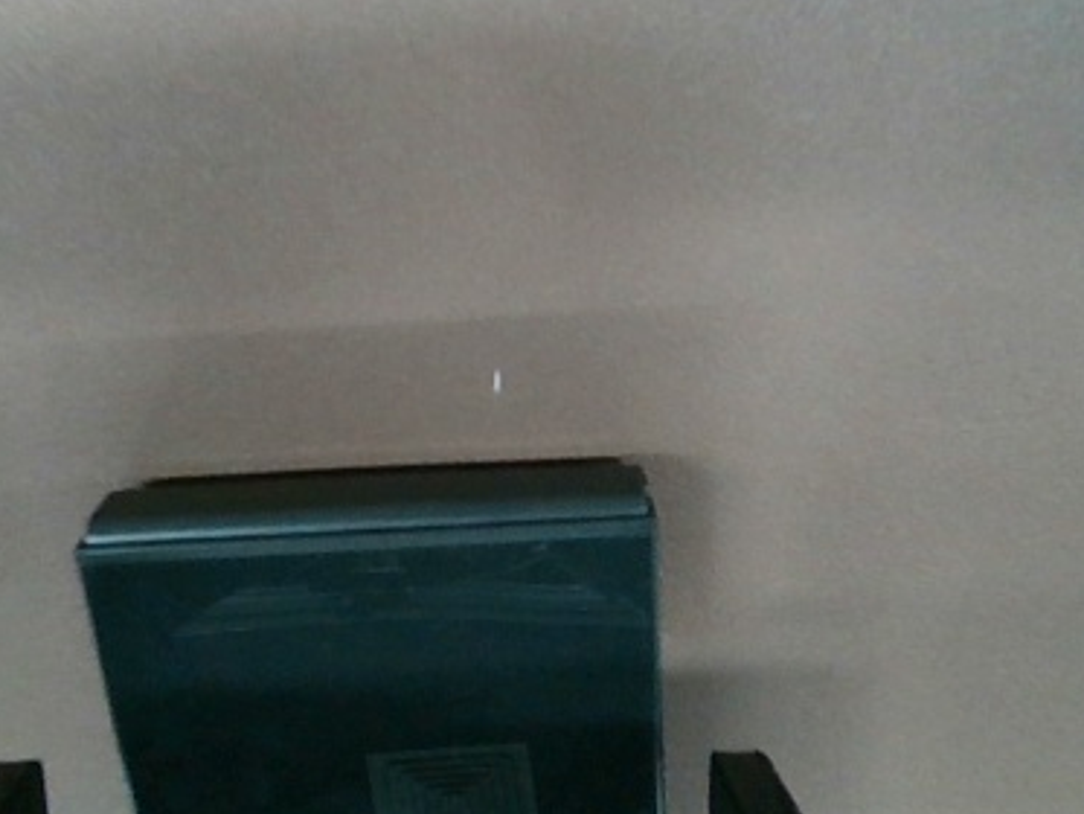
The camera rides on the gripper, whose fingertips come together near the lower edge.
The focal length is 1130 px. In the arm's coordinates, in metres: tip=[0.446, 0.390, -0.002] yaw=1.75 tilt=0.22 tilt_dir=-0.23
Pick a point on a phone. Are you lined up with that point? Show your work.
Phone: at (376, 757)
Going straight down, the gripper lands at: (380, 777)
Error right in the picture ~ 0.002 m
Error up in the picture ~ 0.018 m
Picture right, in the arm's axes = (cos(yaw), sin(yaw)) = (cos(1.75), sin(1.75)) = (-0.178, 0.984)
Picture up, in the arm's axes = (-sin(yaw), cos(yaw)) = (-0.984, -0.178)
Move = error right * picture right + error up * picture up = 0.002 * (-0.178, 0.984) + 0.018 * (-0.984, -0.178) = (-0.018, -0.001) m
Goal = tip + move = (0.446, 0.390) + (-0.018, -0.001) = (0.428, 0.389) m
Distance to move = sqrt((-0.018)**2 + (-0.001)**2) = 0.018 m
Lined up (within 0.02 m)? 0.018 < 0.02, so yes
